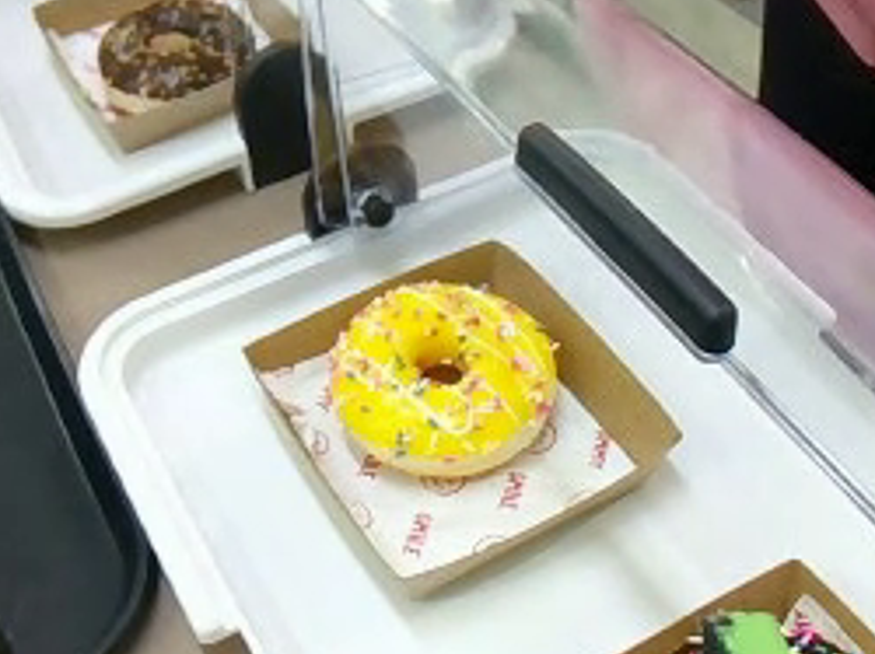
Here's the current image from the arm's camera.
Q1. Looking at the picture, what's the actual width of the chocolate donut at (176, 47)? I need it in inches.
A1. 4

